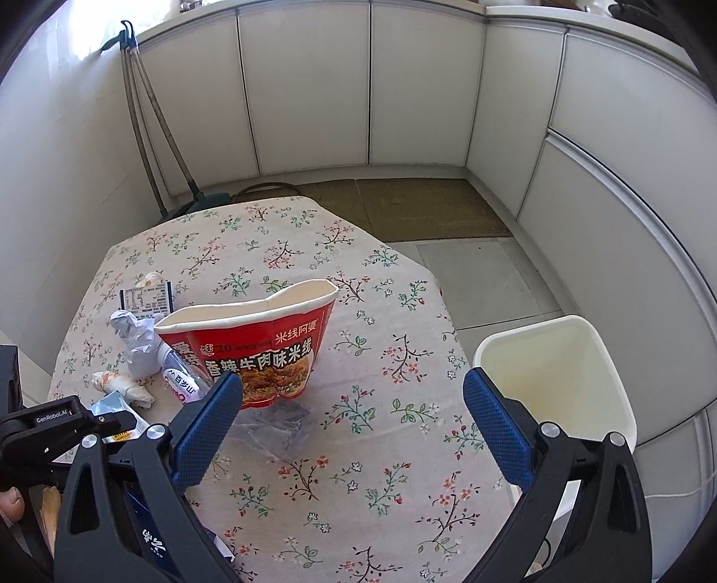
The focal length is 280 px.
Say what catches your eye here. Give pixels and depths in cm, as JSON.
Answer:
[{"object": "red noodle cup", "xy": [260, 345], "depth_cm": 17.3}]

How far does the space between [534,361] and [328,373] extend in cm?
27.6

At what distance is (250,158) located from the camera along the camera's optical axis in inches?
33.42

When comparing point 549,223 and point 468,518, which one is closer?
point 468,518

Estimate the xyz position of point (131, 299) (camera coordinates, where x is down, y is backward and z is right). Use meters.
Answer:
(0.004, -0.272, -0.286)

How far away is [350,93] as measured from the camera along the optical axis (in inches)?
28.24

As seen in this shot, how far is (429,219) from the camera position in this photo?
2.830ft

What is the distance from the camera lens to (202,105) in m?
0.644

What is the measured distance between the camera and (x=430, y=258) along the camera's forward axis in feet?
2.459

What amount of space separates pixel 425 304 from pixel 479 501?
0.225 metres

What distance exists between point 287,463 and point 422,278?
0.869 feet

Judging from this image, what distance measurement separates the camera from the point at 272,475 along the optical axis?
200mm

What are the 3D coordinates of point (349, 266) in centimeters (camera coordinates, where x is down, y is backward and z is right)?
(-4.1, -36.8, -0.5)

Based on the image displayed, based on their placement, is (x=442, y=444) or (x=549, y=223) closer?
(x=442, y=444)

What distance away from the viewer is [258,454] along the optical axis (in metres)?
0.211

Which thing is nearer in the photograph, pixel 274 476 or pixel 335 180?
pixel 274 476

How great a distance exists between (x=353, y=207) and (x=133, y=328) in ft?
2.603

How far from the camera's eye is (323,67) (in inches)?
24.90
